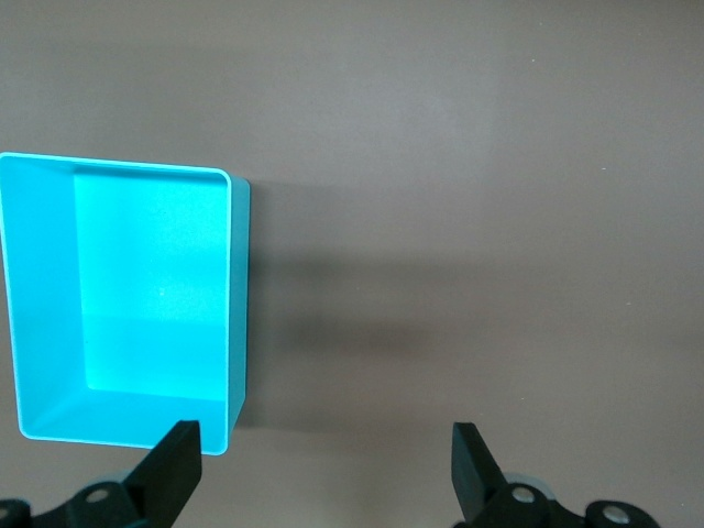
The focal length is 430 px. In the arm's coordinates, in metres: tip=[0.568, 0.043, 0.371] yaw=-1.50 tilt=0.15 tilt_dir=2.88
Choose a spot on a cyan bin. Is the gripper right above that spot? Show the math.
Cyan bin: at (237, 298)
Spot straight below the gripper: (361, 248)
Error right in the image: about -0.141 m
Error up in the image: about -0.044 m
Image right, in the arm's axes = (cos(yaw), sin(yaw)) = (cos(-1.50), sin(-1.50)) = (0.071, -0.997)
Image up, in the arm's axes = (-sin(yaw), cos(yaw)) = (0.997, 0.071)
Move = error right * image right + error up * image up = -0.141 * (0.071, -0.997) + (-0.044) * (0.997, 0.071) = (-0.054, 0.137) m
Goal = tip + move = (0.568, 0.043) + (-0.054, 0.137) = (0.514, 0.180) m
Distance to move = sqrt((-0.054)^2 + 0.137^2) = 0.147 m
Lined up (within 0.02 m)? 0.147 >= 0.02, so no
